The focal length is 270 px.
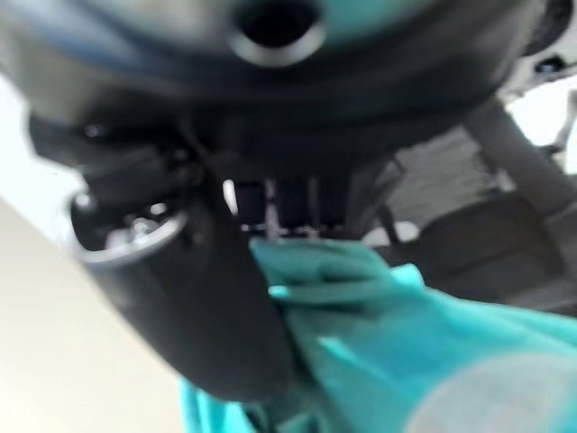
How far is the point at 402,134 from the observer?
57 mm

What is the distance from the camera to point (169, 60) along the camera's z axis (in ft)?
0.142

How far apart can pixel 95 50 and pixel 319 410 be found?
103 mm

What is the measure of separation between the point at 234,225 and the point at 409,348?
0.235 ft

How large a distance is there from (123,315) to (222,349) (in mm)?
22

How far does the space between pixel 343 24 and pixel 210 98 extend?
24 mm

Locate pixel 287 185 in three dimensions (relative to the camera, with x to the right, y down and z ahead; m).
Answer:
(0.000, -0.017, 0.117)

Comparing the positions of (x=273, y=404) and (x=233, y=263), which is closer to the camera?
(x=233, y=263)

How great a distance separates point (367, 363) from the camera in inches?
3.43

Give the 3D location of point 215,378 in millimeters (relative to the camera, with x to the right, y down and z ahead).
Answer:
(-17, 37, 66)

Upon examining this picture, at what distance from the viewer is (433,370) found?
0.086 meters

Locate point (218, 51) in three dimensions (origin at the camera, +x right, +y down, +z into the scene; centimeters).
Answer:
(-1.1, -2.7, 4.3)

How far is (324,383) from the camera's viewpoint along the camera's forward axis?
0.278ft

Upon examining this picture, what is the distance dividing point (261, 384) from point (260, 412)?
0.081ft

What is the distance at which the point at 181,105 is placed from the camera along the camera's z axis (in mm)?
49

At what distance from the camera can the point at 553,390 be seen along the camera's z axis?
0.254 ft

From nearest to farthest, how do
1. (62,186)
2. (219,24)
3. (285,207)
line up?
(219,24) → (285,207) → (62,186)

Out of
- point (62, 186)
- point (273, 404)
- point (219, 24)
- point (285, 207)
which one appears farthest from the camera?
point (62, 186)

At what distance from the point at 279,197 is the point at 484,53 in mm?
89

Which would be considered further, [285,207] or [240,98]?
[285,207]

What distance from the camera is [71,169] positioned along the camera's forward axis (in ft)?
0.187

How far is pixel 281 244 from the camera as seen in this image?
105 millimetres

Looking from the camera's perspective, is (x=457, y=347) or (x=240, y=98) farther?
(x=457, y=347)
